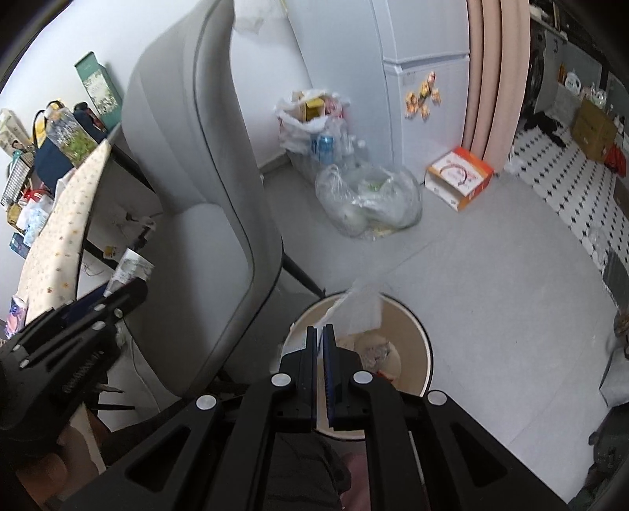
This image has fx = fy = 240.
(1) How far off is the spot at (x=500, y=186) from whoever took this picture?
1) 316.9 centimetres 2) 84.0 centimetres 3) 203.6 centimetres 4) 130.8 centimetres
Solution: 2)
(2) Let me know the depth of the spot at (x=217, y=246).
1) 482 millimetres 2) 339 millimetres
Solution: 1)
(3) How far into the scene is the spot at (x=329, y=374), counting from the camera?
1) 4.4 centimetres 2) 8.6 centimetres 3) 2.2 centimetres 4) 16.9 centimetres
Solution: 2)
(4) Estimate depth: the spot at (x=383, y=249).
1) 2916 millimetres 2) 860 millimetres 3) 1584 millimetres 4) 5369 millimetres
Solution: 2)
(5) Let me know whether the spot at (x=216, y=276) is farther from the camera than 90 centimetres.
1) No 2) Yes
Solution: 1)
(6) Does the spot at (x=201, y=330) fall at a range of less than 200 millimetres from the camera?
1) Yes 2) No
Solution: 2)
